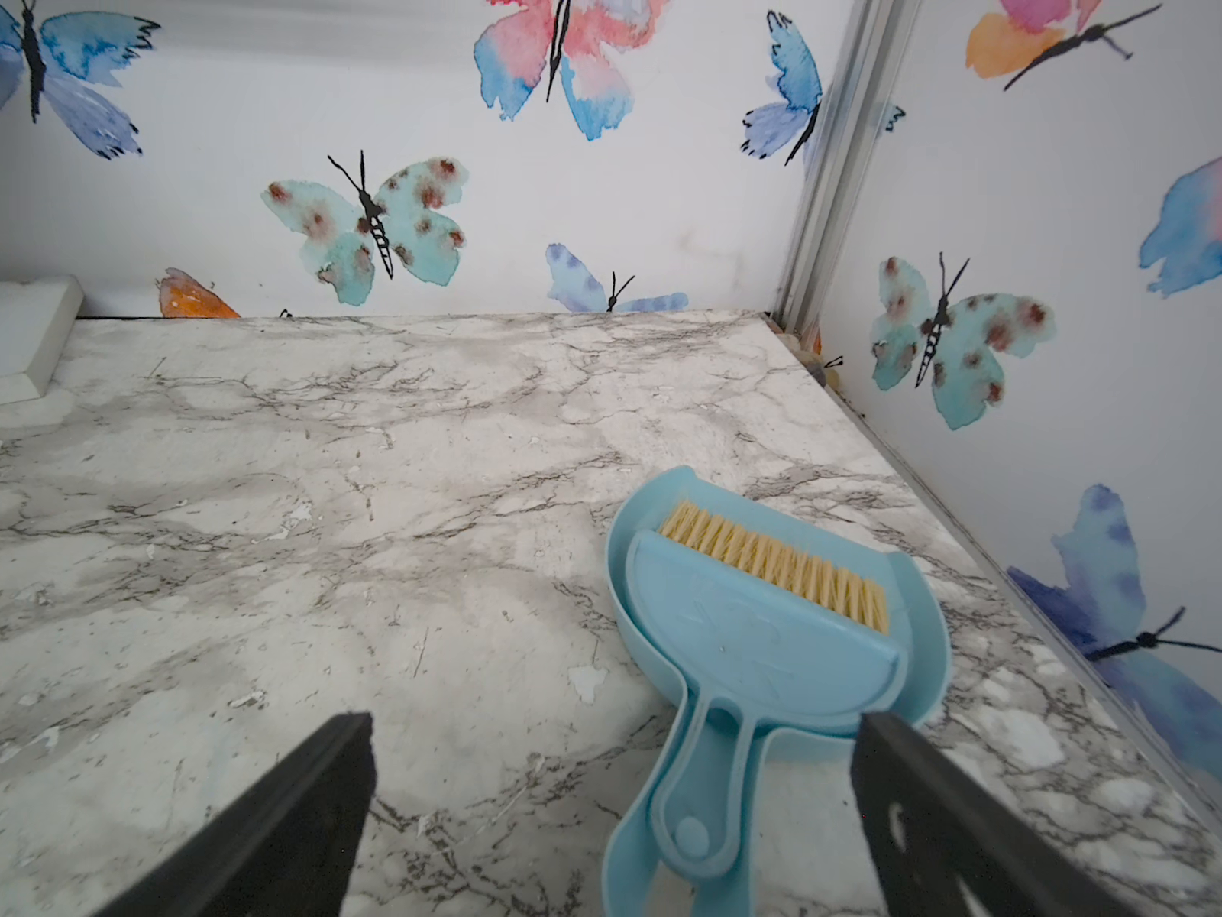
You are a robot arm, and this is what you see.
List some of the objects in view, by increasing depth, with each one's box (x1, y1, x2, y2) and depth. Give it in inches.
1. light blue dustpan: [603, 467, 950, 917]; 7.4 in
2. light blue hand brush: [627, 531, 907, 882]; 7.6 in

